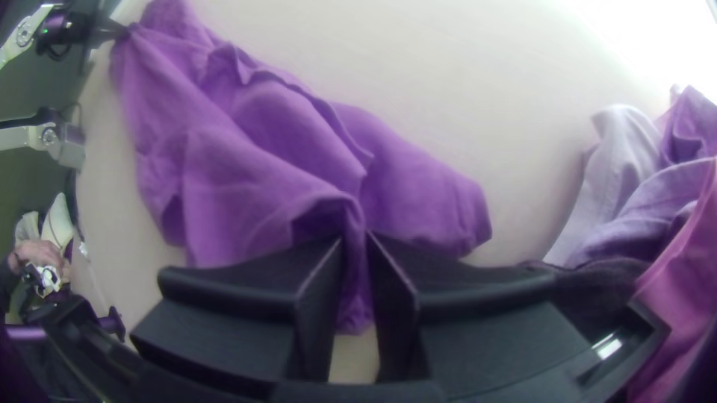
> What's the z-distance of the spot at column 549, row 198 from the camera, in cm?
around 13.7 cm
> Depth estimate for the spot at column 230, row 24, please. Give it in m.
around 0.217 m
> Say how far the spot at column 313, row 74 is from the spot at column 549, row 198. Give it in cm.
around 19.3 cm
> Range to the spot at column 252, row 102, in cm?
around 14.7 cm
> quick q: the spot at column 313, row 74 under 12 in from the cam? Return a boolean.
true
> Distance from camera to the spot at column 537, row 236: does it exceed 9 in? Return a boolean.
false
